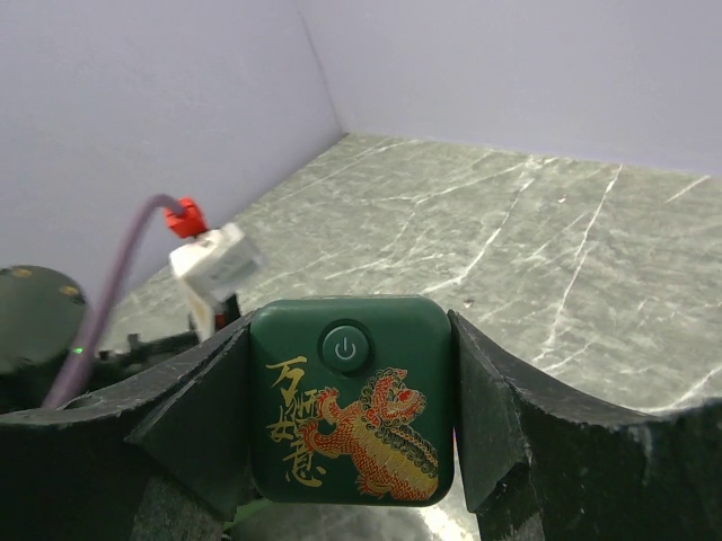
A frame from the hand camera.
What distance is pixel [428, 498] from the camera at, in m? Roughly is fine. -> ~0.11 m
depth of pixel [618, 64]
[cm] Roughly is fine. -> ~49 cm
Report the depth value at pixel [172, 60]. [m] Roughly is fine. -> ~0.71 m
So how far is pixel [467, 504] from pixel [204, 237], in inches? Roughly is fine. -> ~8 in
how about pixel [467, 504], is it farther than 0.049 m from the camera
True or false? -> true
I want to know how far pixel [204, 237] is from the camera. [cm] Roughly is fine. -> ~25 cm
